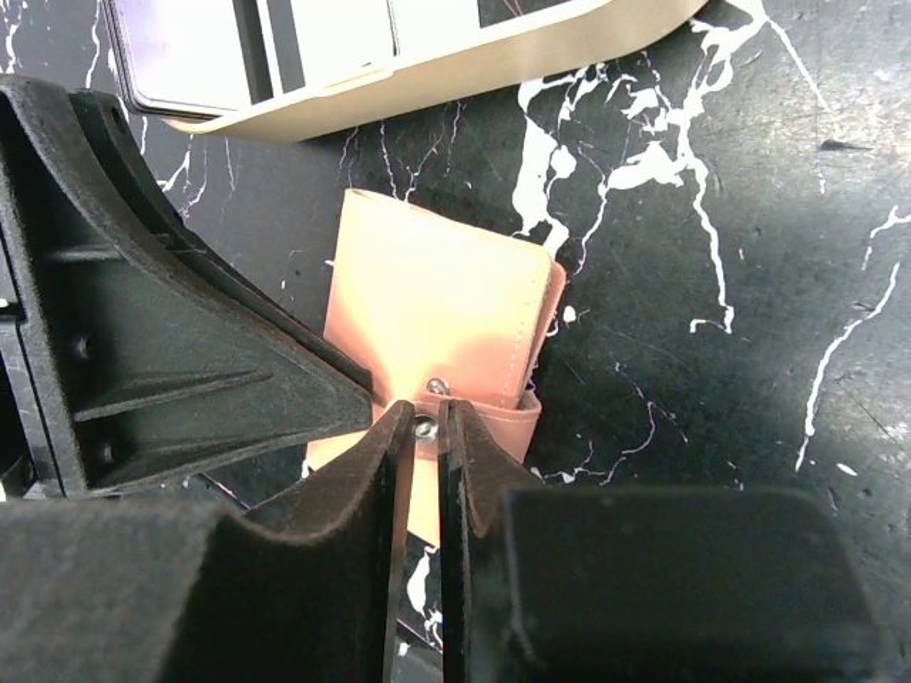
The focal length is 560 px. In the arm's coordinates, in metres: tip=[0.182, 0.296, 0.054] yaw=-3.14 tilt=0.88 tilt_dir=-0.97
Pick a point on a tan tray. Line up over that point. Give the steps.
Tan tray: pixel (574, 34)
Spot straight below the gripper: (469, 391)
Error right in the picture ≈ 0.035 m
Error up in the picture ≈ 0.088 m
Picture right, in the arm's axes = (cos(yaw), sin(yaw)) = (cos(-3.14), sin(-3.14)) = (-1.000, -0.002)
Picture up, in the arm's axes = (-sin(yaw), cos(yaw)) = (0.002, -1.000)
Move = error right × picture right + error up × picture up = 0.035 × (-1.000, -0.002) + 0.088 × (0.002, -1.000) = (-0.035, -0.088) m
Target = tip + move = (0.182, 0.296) + (-0.035, -0.088) = (0.147, 0.208) m
Distance to move = √((-0.035)² + (-0.088)²) = 0.095 m
Lined up before moving (within 0.02 m)? 0.095 ≥ 0.02, so no
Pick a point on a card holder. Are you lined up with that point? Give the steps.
Card holder: pixel (444, 305)
Spot straight below the gripper: (469, 391)
Error right in the picture ≈ -0.008 m
Error up in the picture ≈ 0.026 m
Picture right, in the arm's axes = (cos(yaw), sin(yaw)) = (cos(-3.14), sin(-3.14)) = (-1.000, -0.002)
Picture up, in the arm's axes = (-sin(yaw), cos(yaw)) = (0.002, -1.000)
Move = error right × picture right + error up × picture up = -0.008 × (-1.000, -0.002) + 0.026 × (0.002, -1.000) = (0.008, -0.026) m
Target = tip + move = (0.182, 0.296) + (0.008, -0.026) = (0.190, 0.270) m
Distance to move = √(0.008² + (-0.026)²) = 0.027 m
Lined up (within 0.02 m)? 0.027 ≥ 0.02, so no
